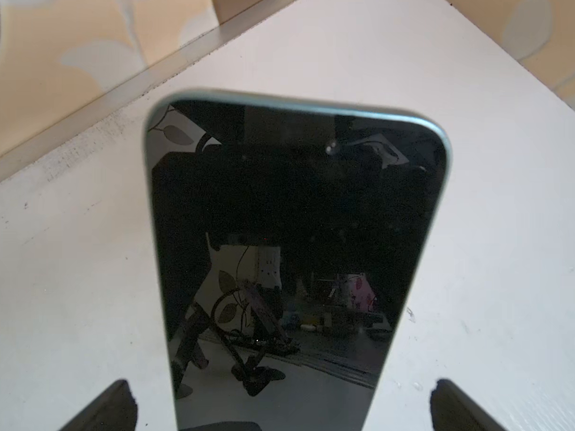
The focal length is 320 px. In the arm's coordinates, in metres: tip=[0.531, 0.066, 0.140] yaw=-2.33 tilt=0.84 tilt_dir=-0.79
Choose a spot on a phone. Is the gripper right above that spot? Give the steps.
Phone: at (298, 285)
Spot straight below the gripper: (278, 390)
Error right in the image ~ 0.004 m
Error up in the image ~ 0.027 m
Image right, in the arm's axes = (cos(yaw), sin(yaw)) = (cos(-2.33), sin(-2.33)) = (-0.688, -0.725)
Image up, in the arm's axes = (-sin(yaw), cos(yaw)) = (0.725, -0.688)
Move = error right * image right + error up * image up = 0.004 * (-0.688, -0.725) + 0.027 * (0.725, -0.688) = (0.017, -0.021) m
Target = tip + move = (0.531, 0.066) + (0.017, -0.021) = (0.548, 0.045) m
Distance to move = sqrt(0.017**2 + (-0.021)**2) = 0.027 m
Lined up (within 0.02 m)? 0.027 >= 0.02, so no
